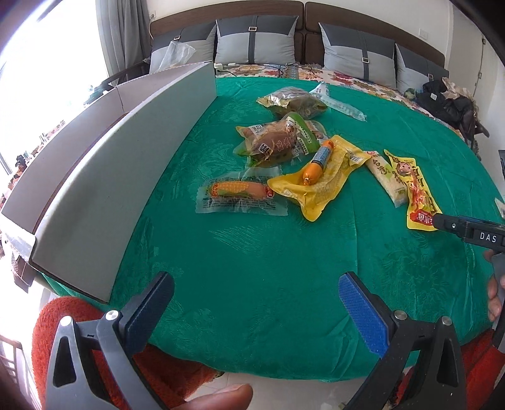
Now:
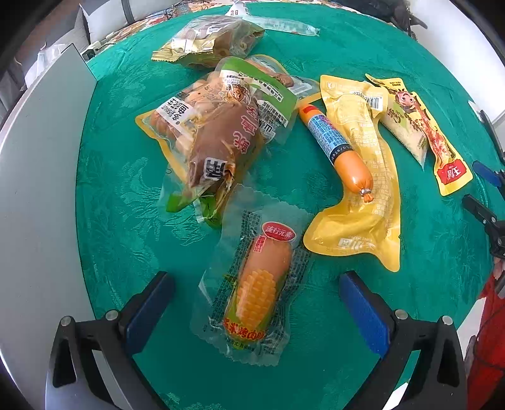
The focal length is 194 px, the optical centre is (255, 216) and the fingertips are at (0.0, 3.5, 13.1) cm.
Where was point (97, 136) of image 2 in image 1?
[209, 125]
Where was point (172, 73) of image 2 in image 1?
[265, 114]
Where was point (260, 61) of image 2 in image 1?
[312, 123]
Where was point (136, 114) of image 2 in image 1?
[237, 125]
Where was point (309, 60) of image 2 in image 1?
[346, 133]
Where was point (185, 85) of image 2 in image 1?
[268, 122]
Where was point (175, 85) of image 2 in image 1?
[263, 121]
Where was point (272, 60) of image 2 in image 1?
[321, 125]
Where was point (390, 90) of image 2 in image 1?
[394, 160]
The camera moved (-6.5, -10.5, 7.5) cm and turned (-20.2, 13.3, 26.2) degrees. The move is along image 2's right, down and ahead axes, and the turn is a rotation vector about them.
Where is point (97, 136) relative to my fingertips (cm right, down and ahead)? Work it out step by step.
Same point in image 1: (209, 125)
Lens distortion: too large to triangulate
Estimated depth: about 14.2 cm
Right of the camera: about -16.7 cm
Down from the camera: about -8.5 cm
From the fingertips = (right, down, depth) - fingertips = (-16.7, -8.5, 14.2) - (0.0, 3.5, 13.1) = (-16.7, -12.0, 1.1) cm
Would the fingertips close on that exact spot? no
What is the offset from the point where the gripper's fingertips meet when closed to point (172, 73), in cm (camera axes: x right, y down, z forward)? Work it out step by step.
Same point in image 1: (265, 114)
Lens distortion: too large to triangulate
Estimated depth: about 16.1 cm
Right of the camera: about -9.4 cm
Down from the camera: about -16.3 cm
From the fingertips = (right, down, depth) - fingertips = (-9.4, -16.3, 16.1) - (0.0, 3.5, 13.1) = (-9.4, -19.8, 3.0) cm
Would the fingertips close on that exact spot? no
